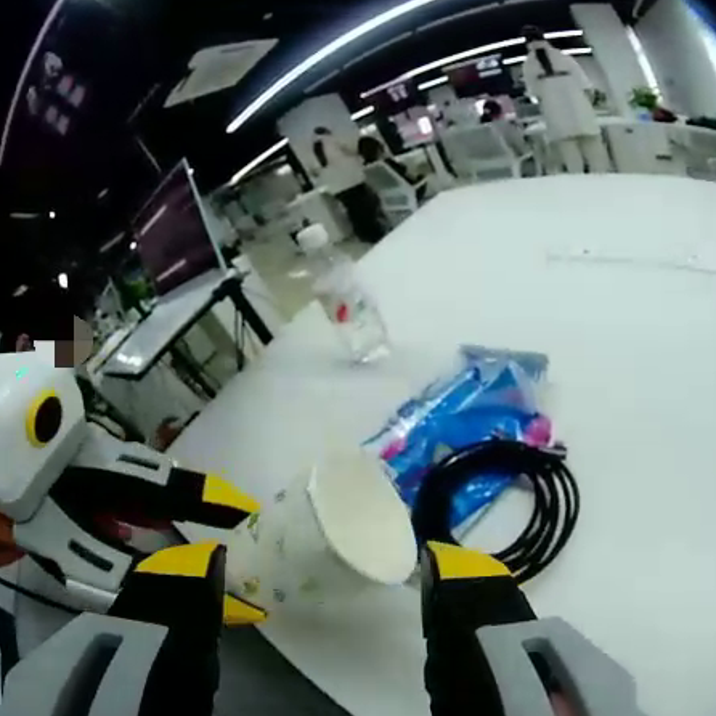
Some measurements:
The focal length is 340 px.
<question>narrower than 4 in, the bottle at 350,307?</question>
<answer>Yes</answer>
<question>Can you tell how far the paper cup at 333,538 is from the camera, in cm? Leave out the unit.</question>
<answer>10.9</answer>
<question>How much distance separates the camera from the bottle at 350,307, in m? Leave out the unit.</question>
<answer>0.380</answer>
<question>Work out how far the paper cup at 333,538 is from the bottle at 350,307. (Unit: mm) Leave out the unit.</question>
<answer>308</answer>
